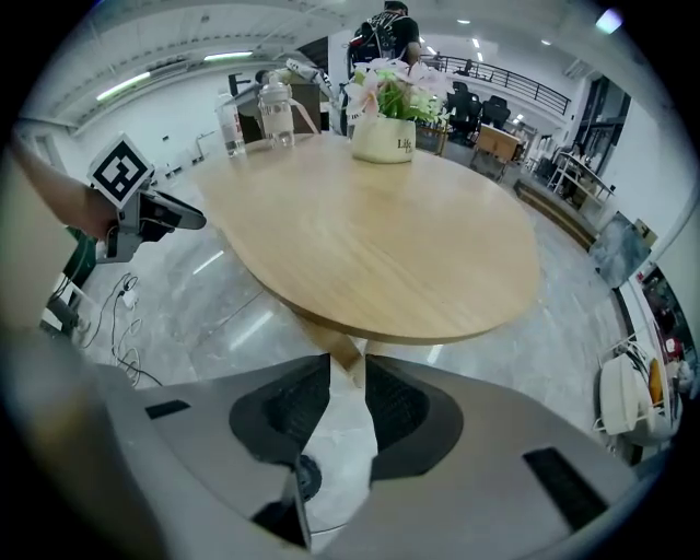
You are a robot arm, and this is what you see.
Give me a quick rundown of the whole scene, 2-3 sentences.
A fisheye view of a large bright indoor space with a shiny grey floor, centred on a light wood table holding clear bottles and potted flowers. A hand on the left holds a gripper-like device with a black and white square marker, and another pair of jaws shows at the bottom. A person in dark clothes is in the background, along with black chairs and a railing.

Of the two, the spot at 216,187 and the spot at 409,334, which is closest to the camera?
spot at 409,334

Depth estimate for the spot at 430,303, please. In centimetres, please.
9

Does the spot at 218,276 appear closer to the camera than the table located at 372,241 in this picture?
No.

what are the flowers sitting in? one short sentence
The flowers are in a pale pot with dark lettering on it.

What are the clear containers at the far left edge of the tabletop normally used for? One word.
Drinking

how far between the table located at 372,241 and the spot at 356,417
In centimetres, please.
51

